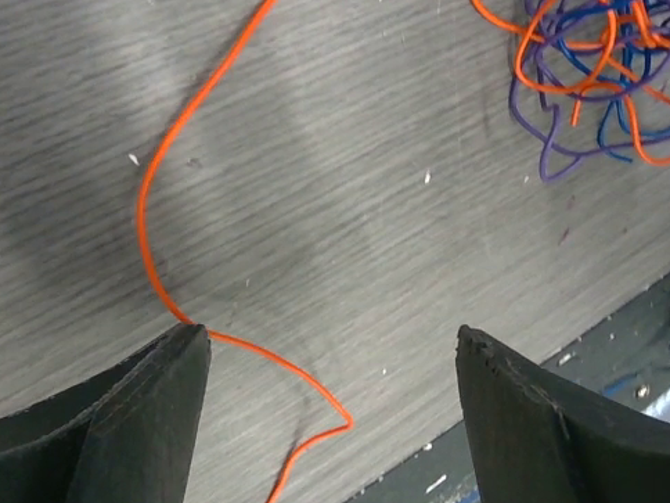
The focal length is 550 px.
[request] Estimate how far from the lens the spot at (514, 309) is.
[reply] It's 23.8 cm away.
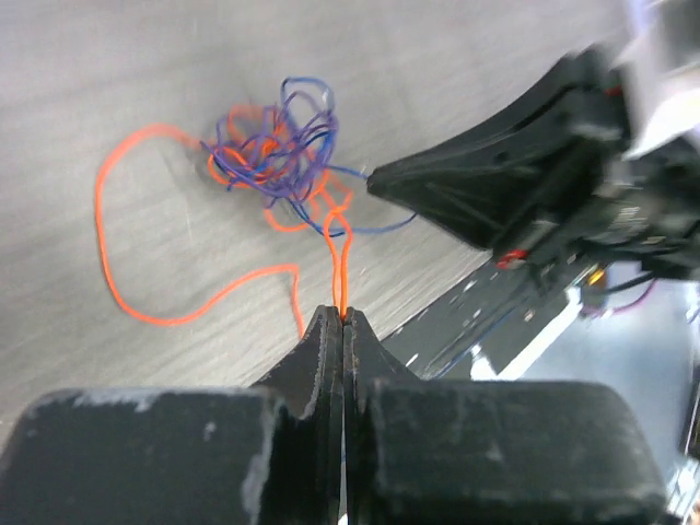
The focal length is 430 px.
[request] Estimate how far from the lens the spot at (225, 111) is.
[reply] It's 27.3 cm away.
